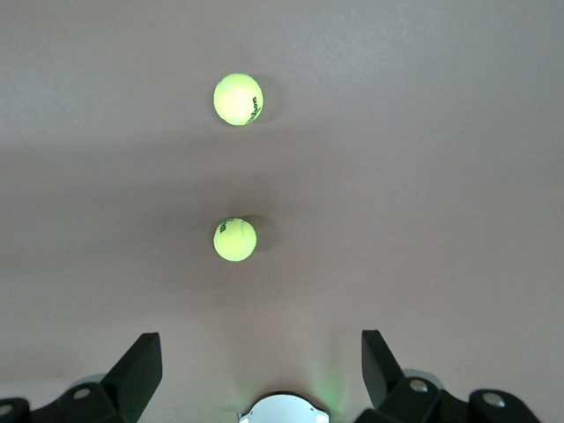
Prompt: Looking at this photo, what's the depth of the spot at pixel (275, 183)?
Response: It's roughly 54 centimetres from the lens.

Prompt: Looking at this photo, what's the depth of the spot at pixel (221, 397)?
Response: It's roughly 71 centimetres from the lens.

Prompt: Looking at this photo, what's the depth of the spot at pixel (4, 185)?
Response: It's roughly 55 centimetres from the lens.

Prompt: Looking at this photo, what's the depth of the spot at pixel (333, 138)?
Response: It's roughly 52 centimetres from the lens.

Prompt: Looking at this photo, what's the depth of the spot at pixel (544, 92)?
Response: It's roughly 49 centimetres from the lens.

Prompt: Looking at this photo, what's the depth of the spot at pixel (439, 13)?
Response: It's roughly 46 centimetres from the lens.

